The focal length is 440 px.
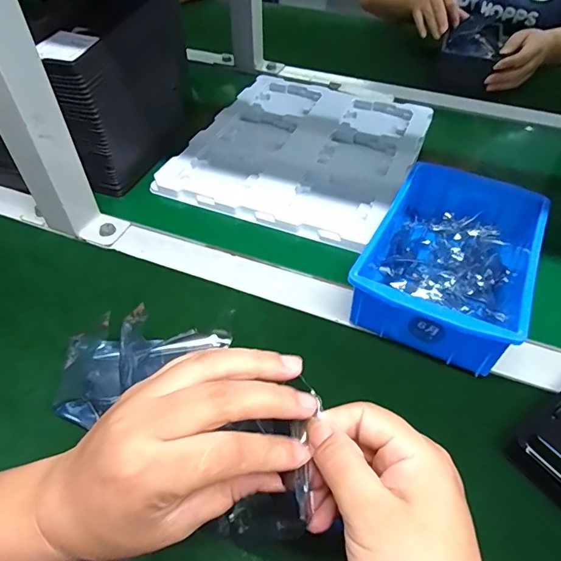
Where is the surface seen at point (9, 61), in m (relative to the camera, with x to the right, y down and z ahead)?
(-0.208, -0.168, 0.335)

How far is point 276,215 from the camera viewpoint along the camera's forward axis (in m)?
0.479

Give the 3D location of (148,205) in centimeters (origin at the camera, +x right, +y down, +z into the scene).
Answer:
(-15.9, -9.1, 52.6)

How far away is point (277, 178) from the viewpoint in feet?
1.741

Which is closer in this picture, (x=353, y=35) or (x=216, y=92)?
(x=216, y=92)

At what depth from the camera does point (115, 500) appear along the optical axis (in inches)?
7.01

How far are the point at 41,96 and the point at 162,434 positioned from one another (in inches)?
13.10

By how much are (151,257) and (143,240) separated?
1.00 inches

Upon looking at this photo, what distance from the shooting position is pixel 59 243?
0.455 m

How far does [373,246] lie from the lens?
14.61 inches

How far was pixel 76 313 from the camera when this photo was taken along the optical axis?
0.392 m

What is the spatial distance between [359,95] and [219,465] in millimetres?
636

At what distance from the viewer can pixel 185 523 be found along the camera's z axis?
19.8 centimetres

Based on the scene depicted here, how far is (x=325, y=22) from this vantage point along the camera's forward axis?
3.032 feet

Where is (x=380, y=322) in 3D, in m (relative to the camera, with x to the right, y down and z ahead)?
(0.084, 0.035, 0.366)

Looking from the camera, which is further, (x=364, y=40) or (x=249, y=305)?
(x=364, y=40)

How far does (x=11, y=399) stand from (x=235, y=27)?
2.192ft

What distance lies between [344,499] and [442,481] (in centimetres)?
4.3

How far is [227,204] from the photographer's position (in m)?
0.497

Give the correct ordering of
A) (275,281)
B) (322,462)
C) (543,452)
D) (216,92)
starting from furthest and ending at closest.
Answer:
1. (216,92)
2. (275,281)
3. (543,452)
4. (322,462)

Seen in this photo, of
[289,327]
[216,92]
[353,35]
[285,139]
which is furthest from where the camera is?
[353,35]

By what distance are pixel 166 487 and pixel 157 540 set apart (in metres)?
0.036

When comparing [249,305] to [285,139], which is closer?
[249,305]
